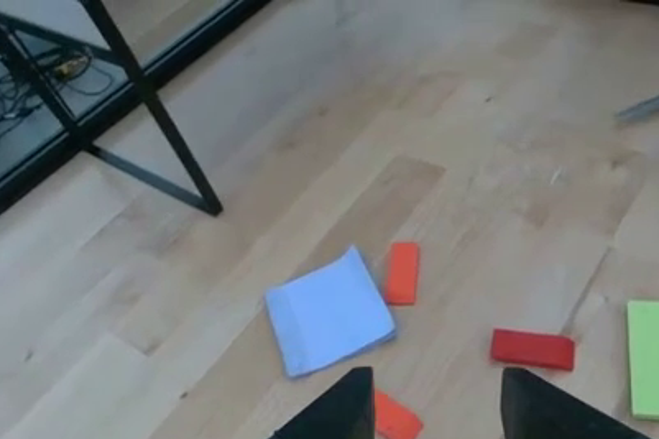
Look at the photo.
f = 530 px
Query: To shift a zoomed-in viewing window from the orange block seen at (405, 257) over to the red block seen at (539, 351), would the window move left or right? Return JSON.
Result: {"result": "right"}
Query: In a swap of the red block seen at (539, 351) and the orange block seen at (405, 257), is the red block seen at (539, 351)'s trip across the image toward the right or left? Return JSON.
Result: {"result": "left"}
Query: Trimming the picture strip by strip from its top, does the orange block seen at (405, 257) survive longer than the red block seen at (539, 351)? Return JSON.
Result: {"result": "no"}
